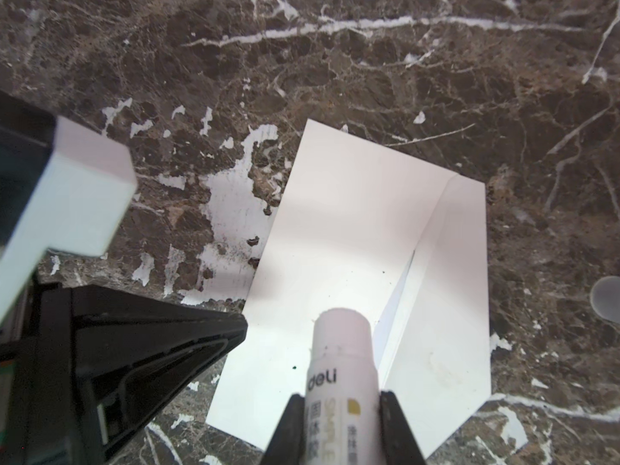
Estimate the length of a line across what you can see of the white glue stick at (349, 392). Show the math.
Real span ≈ 2.3 cm
Opposite edges: (305, 392), (380, 392)
Span in the image = 380 - 305 = 75 px
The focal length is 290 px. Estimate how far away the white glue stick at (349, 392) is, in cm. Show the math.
Depth = focal length × real span / span in the image = 290 × 2.3 / 75 = 8.9 cm
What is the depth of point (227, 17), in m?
0.214
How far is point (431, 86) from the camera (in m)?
0.194
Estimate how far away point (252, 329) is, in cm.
20.6
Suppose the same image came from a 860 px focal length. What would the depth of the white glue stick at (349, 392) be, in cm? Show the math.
Depth = focal length × real span / span in the image = 860 × 2.3 / 75 = 26.4 cm
